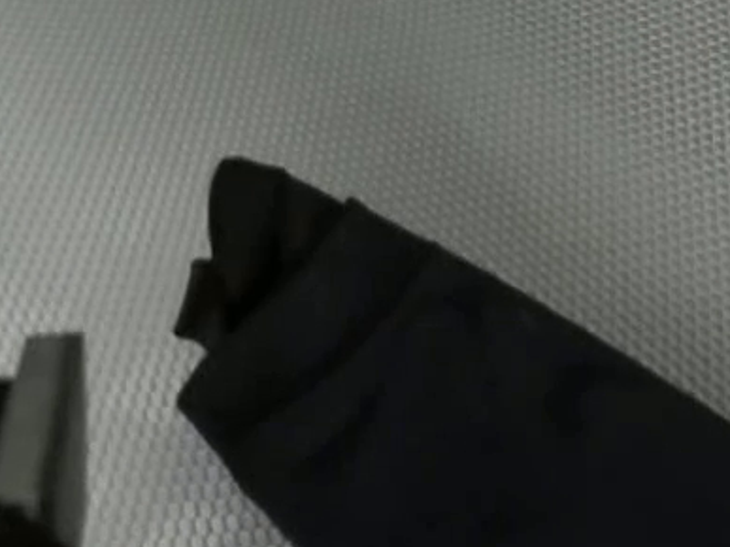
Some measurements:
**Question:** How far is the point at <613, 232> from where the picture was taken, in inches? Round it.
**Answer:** 17 inches

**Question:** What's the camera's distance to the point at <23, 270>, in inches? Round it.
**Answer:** 14 inches

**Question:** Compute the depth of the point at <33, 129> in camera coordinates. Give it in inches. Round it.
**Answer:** 15 inches

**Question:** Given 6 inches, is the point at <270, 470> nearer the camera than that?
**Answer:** nope

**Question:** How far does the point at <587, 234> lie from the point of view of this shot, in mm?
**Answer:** 426 millimeters

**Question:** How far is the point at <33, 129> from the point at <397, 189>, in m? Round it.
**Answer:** 0.11 meters

